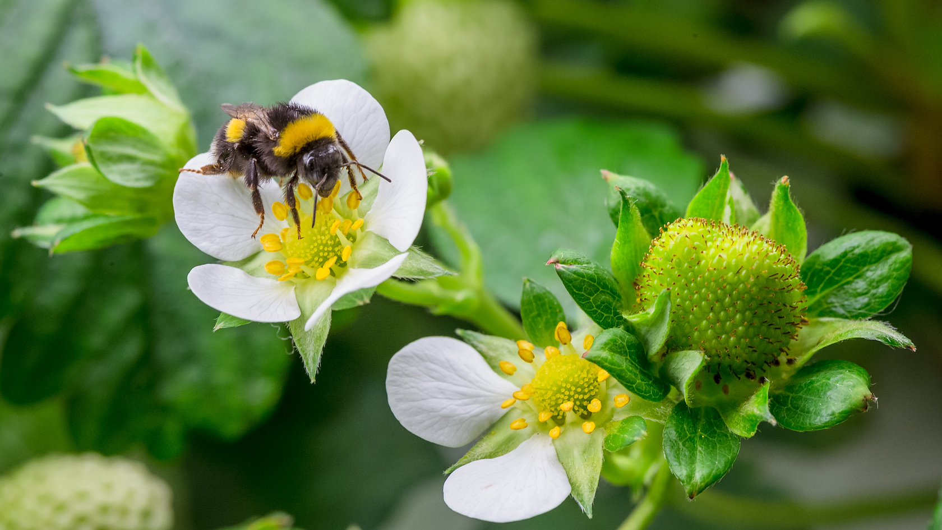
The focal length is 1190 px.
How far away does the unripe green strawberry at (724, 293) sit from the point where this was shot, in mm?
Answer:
Roughly 100mm.
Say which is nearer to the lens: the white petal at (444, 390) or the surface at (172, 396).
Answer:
The white petal at (444, 390) is closer to the camera.
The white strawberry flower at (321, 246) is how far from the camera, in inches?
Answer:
Looks like 4.4in.
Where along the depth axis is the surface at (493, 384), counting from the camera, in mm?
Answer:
Around 106mm.
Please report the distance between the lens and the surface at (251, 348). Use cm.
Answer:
The camera is 14.8cm from the surface at (251, 348).
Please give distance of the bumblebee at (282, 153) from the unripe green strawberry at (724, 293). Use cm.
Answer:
Best guess: 4.2cm.
